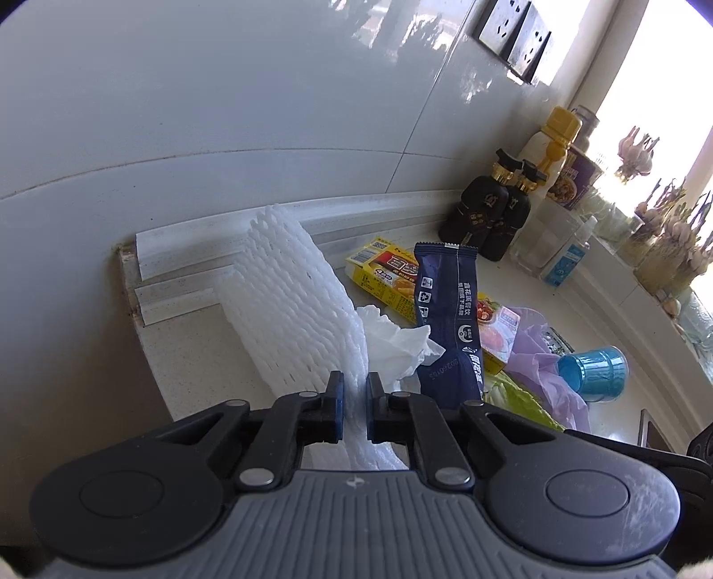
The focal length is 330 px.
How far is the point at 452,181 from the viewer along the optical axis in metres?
0.341

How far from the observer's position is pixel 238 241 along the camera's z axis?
0.649 ft

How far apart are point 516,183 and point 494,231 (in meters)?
0.064

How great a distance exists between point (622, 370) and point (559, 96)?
0.416m

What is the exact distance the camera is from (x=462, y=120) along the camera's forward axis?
0.270 m

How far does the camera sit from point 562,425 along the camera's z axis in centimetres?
19.6

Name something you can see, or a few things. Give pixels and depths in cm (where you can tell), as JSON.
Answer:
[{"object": "white foam mesh fruit sleeve", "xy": [290, 303]}, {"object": "pale speckled tabletop", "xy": [187, 348], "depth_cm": 17.1}]

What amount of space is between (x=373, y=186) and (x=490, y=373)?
0.177 metres

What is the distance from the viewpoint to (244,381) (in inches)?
6.74

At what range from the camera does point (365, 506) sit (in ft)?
0.166

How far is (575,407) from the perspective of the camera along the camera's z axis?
0.215 metres

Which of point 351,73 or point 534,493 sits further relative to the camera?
point 351,73

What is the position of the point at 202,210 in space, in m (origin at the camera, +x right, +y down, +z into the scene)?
(-0.097, -0.055, 0.174)

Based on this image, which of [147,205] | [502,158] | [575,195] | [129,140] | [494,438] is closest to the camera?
[494,438]

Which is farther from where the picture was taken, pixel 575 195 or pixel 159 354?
pixel 575 195

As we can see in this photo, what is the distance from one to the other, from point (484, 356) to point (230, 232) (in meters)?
0.189

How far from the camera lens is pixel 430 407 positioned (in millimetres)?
87

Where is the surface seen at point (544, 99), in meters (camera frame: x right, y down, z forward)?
(0.256, -0.282, 0.334)
